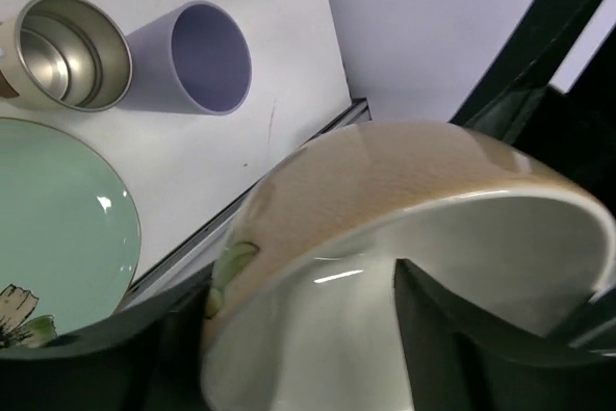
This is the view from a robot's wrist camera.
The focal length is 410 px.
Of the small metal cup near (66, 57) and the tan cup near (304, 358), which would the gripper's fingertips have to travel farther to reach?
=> The small metal cup
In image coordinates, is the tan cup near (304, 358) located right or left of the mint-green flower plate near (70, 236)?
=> Right
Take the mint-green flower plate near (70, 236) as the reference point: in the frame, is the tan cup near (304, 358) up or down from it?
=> Down
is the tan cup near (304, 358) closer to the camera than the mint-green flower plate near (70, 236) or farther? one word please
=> Closer
